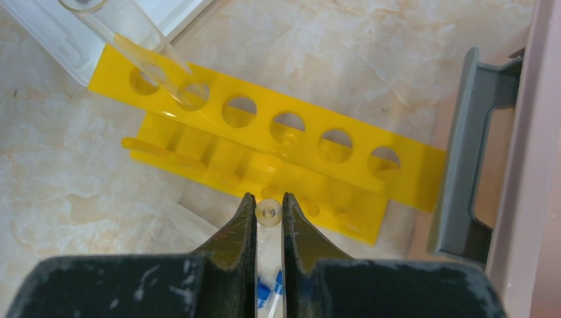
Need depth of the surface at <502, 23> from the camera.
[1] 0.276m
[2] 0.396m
[1]

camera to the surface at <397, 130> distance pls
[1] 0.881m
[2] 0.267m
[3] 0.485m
[2]

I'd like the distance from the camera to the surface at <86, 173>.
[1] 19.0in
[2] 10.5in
[2]

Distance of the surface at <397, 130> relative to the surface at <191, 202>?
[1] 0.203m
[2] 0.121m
[1]

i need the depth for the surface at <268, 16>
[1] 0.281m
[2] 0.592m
[1]

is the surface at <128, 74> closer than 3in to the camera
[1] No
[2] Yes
[1]

